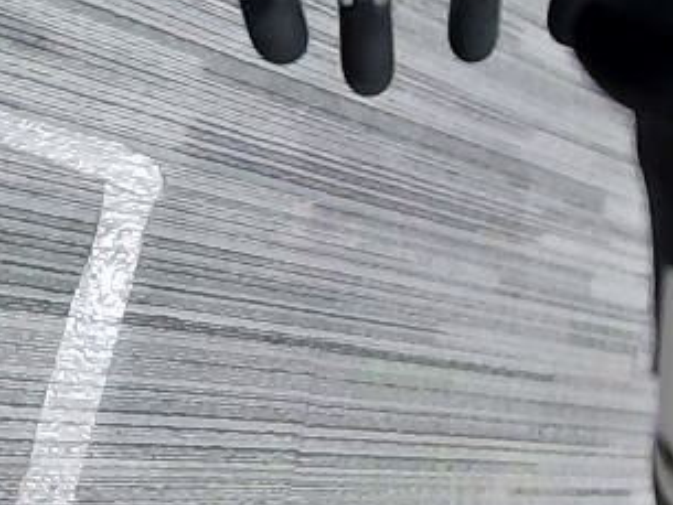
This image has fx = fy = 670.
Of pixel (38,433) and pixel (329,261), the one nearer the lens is pixel (38,433).
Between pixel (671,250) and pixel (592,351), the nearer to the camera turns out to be pixel (671,250).
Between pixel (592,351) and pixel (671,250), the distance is 83.1 centimeters.
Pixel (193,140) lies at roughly 59.6 centimeters from the camera.
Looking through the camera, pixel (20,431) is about 56.6 centimeters away.
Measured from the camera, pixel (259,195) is 62.4 centimeters away.
